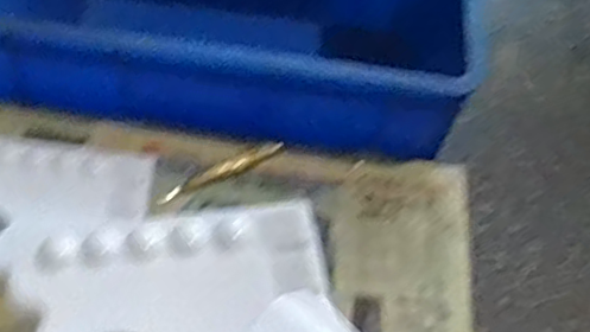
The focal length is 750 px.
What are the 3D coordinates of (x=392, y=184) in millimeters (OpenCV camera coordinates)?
(104, 19, 868)

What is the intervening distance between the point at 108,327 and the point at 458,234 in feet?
1.386

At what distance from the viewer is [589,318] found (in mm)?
1583

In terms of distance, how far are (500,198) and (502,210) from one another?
0.026 m

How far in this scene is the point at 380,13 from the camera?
127.0cm

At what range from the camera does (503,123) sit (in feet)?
5.471

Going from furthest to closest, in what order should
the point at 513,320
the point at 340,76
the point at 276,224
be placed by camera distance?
the point at 513,320 → the point at 340,76 → the point at 276,224

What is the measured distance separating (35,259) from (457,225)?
462 mm

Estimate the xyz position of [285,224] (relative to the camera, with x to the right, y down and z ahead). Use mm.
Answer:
(-9, 45, 593)

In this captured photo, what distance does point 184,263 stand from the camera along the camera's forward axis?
1.883 feet

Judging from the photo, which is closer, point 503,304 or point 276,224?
point 276,224

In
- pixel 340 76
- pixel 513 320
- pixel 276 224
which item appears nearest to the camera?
pixel 276 224

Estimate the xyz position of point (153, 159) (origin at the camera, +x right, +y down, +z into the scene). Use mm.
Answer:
(-156, -7, 815)

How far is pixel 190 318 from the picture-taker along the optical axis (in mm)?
559

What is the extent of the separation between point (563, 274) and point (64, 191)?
1.157 m

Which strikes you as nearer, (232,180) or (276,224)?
(276,224)

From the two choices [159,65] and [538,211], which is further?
[538,211]

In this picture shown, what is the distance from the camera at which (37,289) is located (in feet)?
1.816

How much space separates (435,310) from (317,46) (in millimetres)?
622

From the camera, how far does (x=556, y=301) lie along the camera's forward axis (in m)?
1.588

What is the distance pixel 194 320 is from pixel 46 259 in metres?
0.125

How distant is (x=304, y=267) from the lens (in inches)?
23.06

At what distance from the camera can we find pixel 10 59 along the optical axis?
827 millimetres
